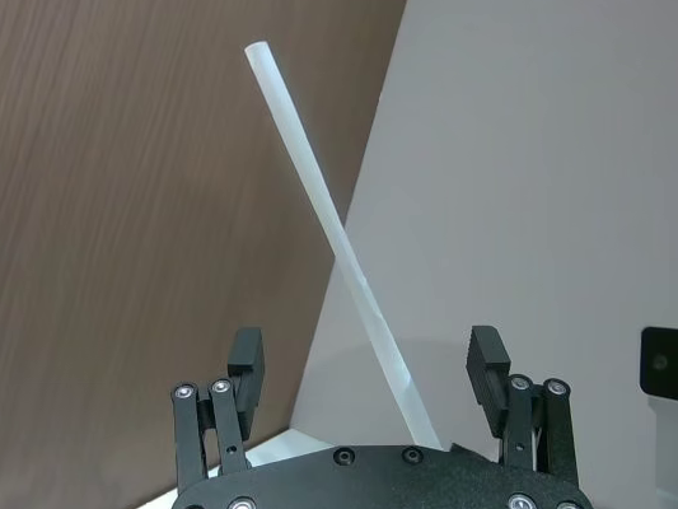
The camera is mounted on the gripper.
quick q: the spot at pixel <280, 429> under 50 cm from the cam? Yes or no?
No.
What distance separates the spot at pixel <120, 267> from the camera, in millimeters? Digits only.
449
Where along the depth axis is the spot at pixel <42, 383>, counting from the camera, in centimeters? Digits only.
41.0
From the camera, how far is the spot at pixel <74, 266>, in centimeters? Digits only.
40.6
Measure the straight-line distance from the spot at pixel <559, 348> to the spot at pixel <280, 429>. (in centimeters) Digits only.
46.3
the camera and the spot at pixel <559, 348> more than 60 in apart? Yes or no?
No.
